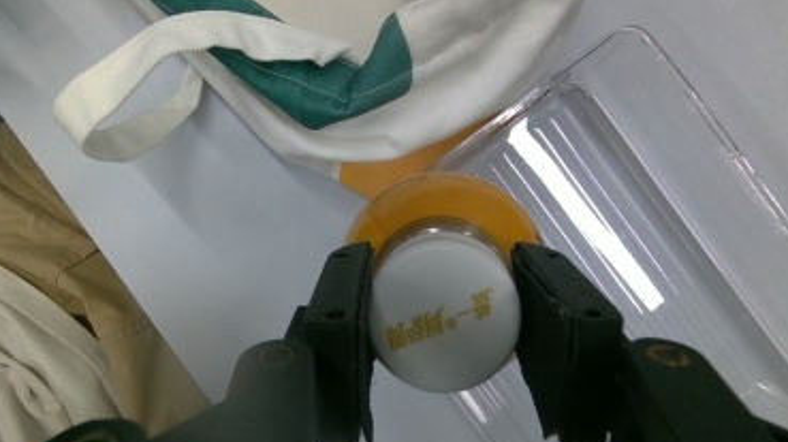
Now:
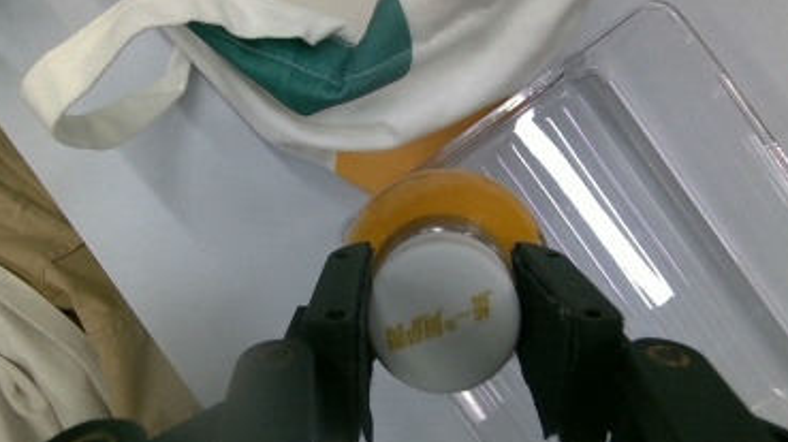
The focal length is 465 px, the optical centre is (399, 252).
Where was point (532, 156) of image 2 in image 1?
[524, 164]
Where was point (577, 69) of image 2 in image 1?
[563, 84]
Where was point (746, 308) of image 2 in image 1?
[724, 304]
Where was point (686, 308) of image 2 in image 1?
[670, 307]
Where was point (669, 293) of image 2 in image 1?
[655, 293]
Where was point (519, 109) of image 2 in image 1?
[511, 122]
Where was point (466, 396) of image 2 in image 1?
[467, 395]
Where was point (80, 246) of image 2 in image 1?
[92, 253]
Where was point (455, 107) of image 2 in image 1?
[452, 122]
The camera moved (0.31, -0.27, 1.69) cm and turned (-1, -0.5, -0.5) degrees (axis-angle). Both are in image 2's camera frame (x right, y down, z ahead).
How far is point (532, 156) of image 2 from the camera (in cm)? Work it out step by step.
Same point in image 1: (524, 164)
Lens distortion: small
Corrected for the turn = (524, 164) rotated by (1, 0.5, 0.5) degrees = (530, 156)
Parallax in x = 530 − 532 = -2 px, too small to triangulate
Depth by eye ≈ 25.1 cm
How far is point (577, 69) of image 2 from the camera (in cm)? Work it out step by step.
Same point in image 1: (563, 84)
Lens distortion: small
Corrected for the turn = (563, 84) rotated by (1, 0.5, 0.5) degrees = (570, 76)
Parallax in x = 570 − 577 = -7 px, too small to triangulate
Depth by eye ≈ 24.3 cm
